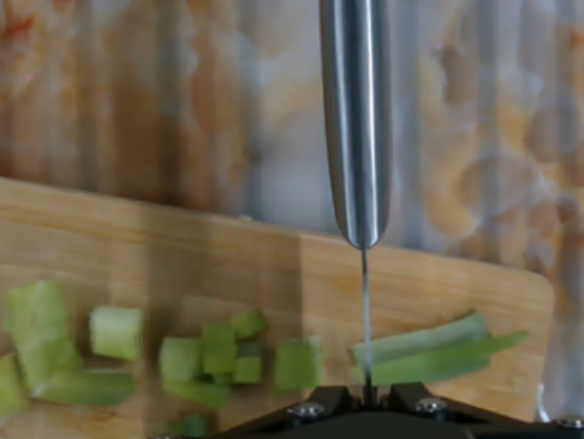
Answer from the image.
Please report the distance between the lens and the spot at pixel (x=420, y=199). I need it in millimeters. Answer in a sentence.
The distance between the camera and the spot at pixel (x=420, y=199) comes out to 349 millimetres.

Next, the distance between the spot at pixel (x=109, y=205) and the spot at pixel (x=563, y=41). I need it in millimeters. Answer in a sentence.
A string stretched from the spot at pixel (x=109, y=205) to the spot at pixel (x=563, y=41) would measure 238 millimetres.

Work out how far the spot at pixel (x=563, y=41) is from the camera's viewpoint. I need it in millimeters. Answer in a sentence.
The spot at pixel (x=563, y=41) appears at a camera distance of 342 millimetres.

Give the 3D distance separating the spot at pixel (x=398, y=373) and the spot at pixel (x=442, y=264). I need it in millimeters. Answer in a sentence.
The spot at pixel (x=442, y=264) lies at a distance from the spot at pixel (x=398, y=373) of about 56 millimetres.

